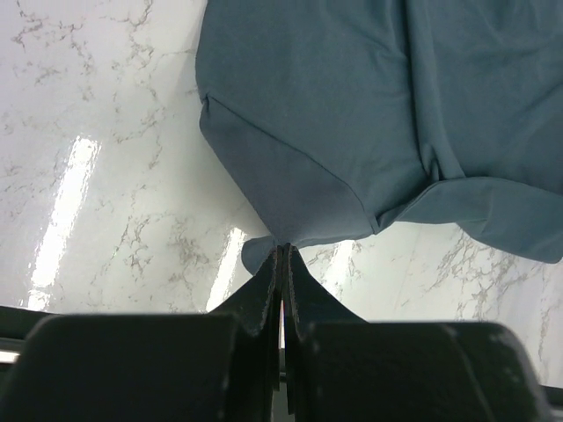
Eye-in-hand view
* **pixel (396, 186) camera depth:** 15.3 inches
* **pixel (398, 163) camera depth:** 15.4 inches
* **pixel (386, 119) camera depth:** 15.0 inches
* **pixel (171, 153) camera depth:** 11.7 inches
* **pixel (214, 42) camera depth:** 11.7 inches
